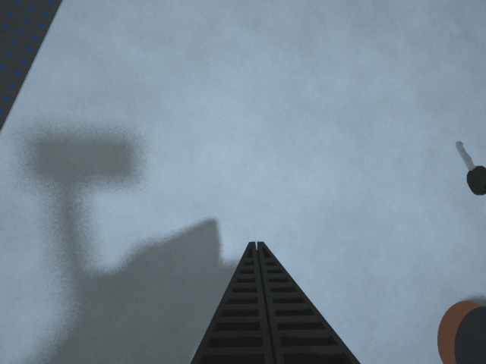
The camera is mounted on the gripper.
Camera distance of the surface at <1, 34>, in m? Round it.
Its depth is about 0.74 metres.
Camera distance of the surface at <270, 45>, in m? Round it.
Its depth is about 0.23 metres.
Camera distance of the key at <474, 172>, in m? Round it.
Its depth is about 0.27 metres.
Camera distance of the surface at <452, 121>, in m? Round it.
Its depth is about 0.27 metres.
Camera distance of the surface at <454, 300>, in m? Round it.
Its depth is about 0.25 metres.
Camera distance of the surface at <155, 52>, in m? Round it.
Its depth is about 0.20 metres.
